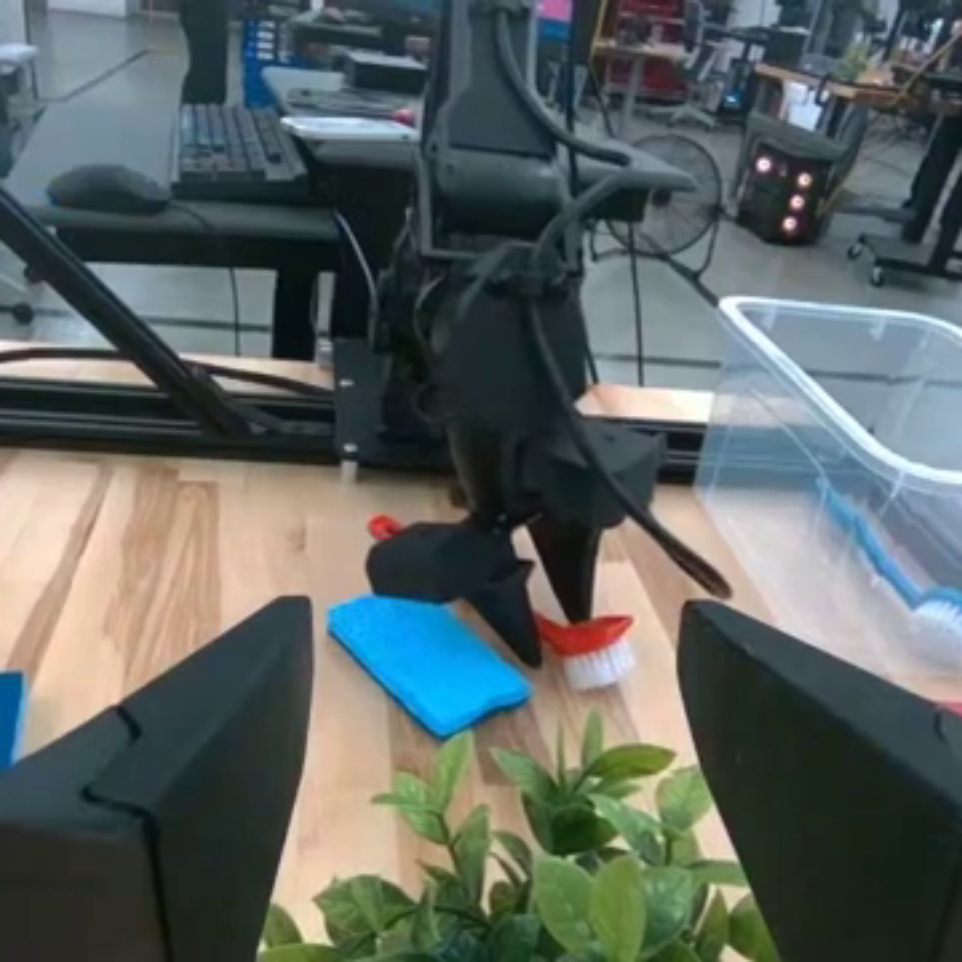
<question>In a camera frame with z pointing forward, is the z-offset from the blue sponge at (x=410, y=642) to the plant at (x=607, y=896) positive or negative?</question>
<answer>Negative.</answer>
<question>If x runs from the photo's left edge rightward, is the blue sponge's x minus the plant's x negative?</question>
<answer>Yes.</answer>
<question>If a crop box centered on the blue sponge were slid until it was centered on the plant, would it slide right or left?</question>
<answer>Right.</answer>
<question>Is the claim 'the blue sponge is nearer the camera than the plant' true?</question>
<answer>No.</answer>
